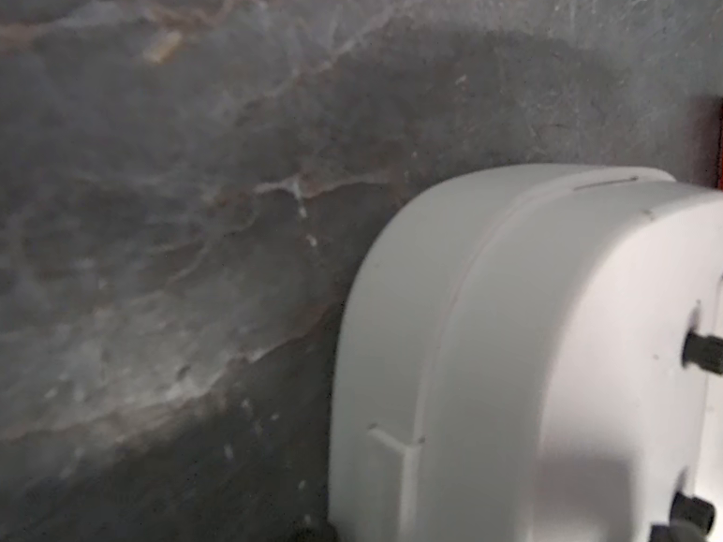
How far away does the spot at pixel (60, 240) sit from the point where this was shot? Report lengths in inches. 2.9 inches
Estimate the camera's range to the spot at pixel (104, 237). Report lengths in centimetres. 7.7 centimetres
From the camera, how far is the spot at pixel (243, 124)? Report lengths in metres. 0.084 metres
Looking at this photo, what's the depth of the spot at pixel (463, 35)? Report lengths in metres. 0.106 metres
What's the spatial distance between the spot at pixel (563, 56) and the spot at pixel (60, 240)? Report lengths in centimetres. 9.9 centimetres
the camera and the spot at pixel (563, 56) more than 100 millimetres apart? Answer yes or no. Yes
